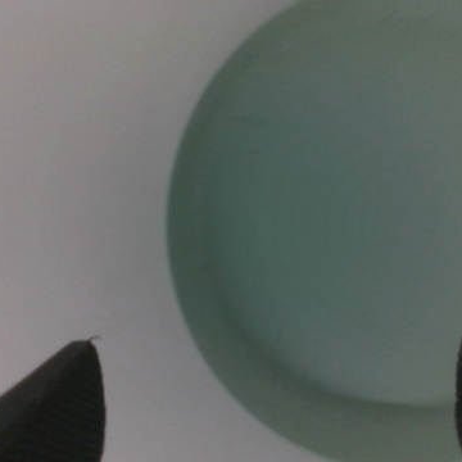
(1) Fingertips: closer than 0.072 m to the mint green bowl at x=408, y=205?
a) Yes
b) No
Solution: b) No
